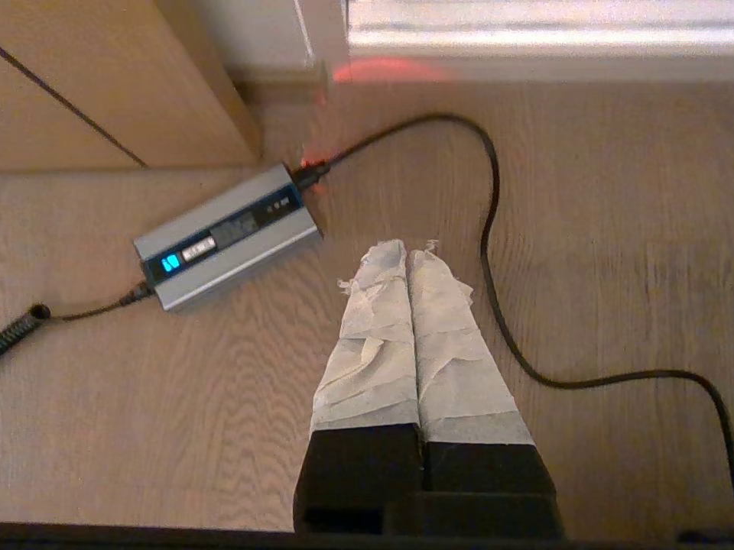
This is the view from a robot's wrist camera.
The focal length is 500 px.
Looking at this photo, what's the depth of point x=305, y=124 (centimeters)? about 71.6 centimeters
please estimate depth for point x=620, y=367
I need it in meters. about 0.645 meters
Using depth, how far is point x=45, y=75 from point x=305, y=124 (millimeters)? about 334 millimeters
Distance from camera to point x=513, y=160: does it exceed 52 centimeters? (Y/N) Y
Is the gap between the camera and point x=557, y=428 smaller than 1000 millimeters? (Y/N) Y
